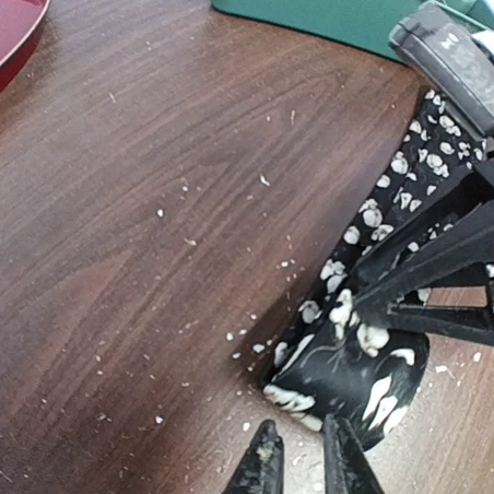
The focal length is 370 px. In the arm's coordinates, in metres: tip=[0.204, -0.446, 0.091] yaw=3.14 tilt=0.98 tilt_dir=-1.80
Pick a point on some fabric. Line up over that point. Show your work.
Fabric: at (350, 369)
Where the gripper would land: (253, 430)
Offset right in the image: about 0.033 m
Offset up in the image: about 0.026 m
Image right, in the arm's axes = (cos(yaw), sin(yaw)) = (cos(3.14), sin(3.14)) = (-1.000, 0.002)
Image up, in the arm's axes = (-sin(yaw), cos(yaw)) = (-0.002, -1.000)
Move = offset right * image right + offset up * image up = 0.033 * (-1.000, 0.002) + 0.026 * (-0.002, -1.000) = (-0.033, -0.026) m
New position = tip + move = (0.204, -0.446) + (-0.033, -0.026) = (0.171, -0.472) m
Distance to move = sqrt((-0.033)^2 + (-0.026)^2) = 0.042 m
Lined up before moving (within 0.02 m)? 0.042 >= 0.02, so no
